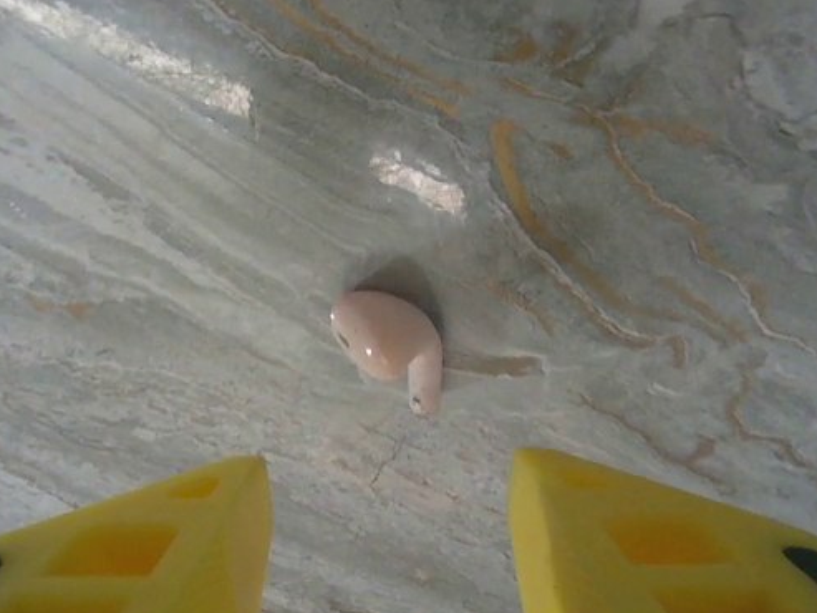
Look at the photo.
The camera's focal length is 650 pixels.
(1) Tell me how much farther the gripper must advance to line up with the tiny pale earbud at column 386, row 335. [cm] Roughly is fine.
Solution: The tiny pale earbud at column 386, row 335: 2 cm.
